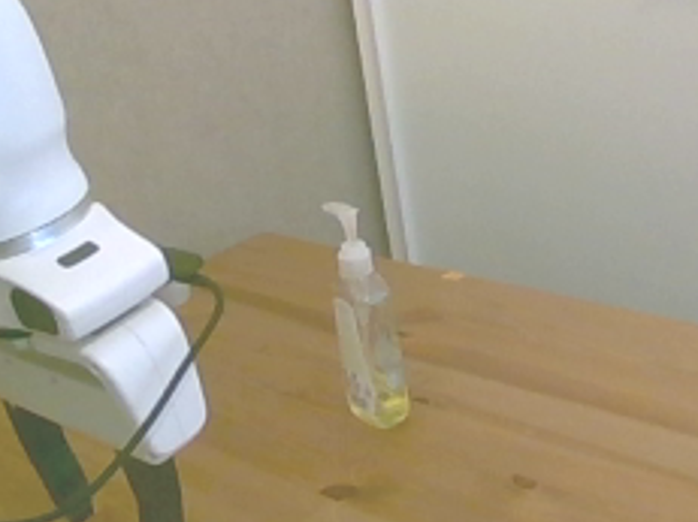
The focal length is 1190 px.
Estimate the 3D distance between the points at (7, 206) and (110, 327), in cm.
7.9
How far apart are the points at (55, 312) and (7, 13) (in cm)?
14.8
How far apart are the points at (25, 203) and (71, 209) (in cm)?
2.9
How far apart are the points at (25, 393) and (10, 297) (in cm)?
10.4
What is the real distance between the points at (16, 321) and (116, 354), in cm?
5.8
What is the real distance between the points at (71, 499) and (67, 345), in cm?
18.0
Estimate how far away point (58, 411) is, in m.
0.653
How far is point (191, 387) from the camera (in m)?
0.612
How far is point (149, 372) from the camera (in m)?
0.594
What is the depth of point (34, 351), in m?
0.650
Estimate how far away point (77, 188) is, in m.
0.623
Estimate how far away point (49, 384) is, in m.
0.648
